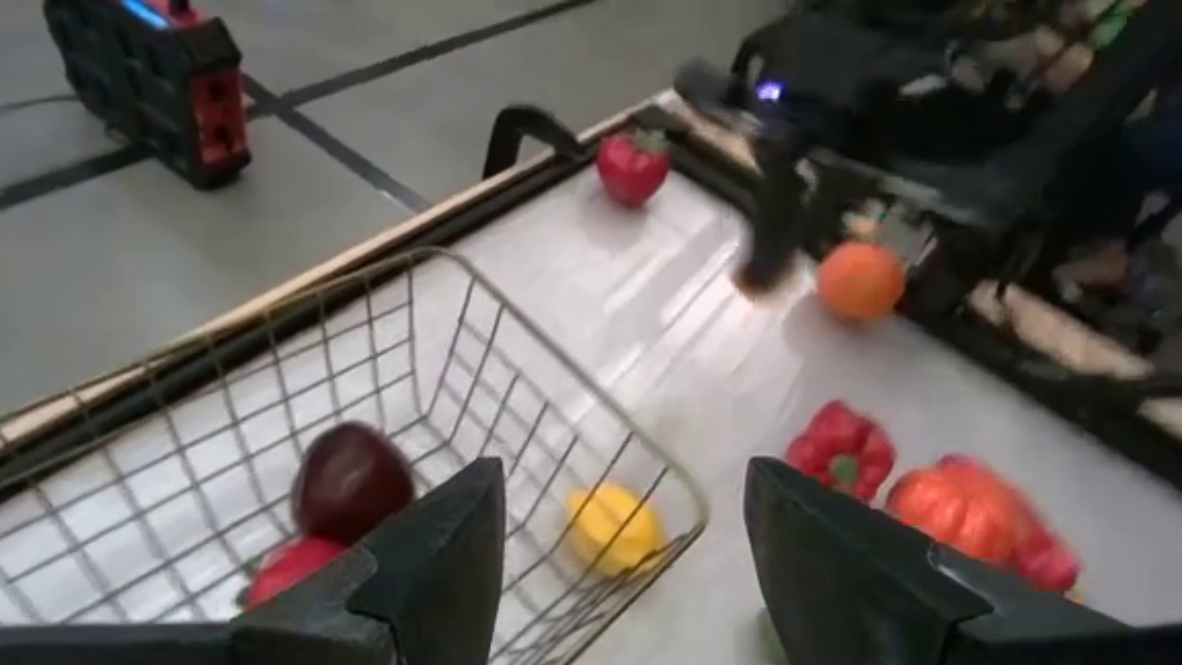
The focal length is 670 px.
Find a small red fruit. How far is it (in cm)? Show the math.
Position in the image: (631, 165)
Endpoints: (627, 134), (642, 206)
Apparent span = sqrt((642 - 627)^2 + (206 - 134)^2) = 74 px
True span ≈ 7.2 cm
Distance = focal length * true span / apparent span = 670 * 7.2 / 74 = 65.2 cm
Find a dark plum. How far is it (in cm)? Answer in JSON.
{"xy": [356, 483], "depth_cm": 35.1}
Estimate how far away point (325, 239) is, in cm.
184.1
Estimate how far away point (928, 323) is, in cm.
68.7
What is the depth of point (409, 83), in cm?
247.7
